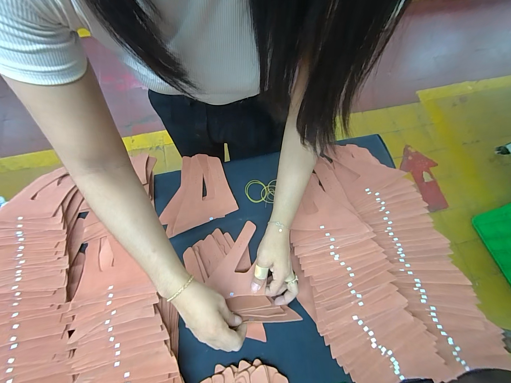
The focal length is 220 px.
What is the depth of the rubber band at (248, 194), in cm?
53.4
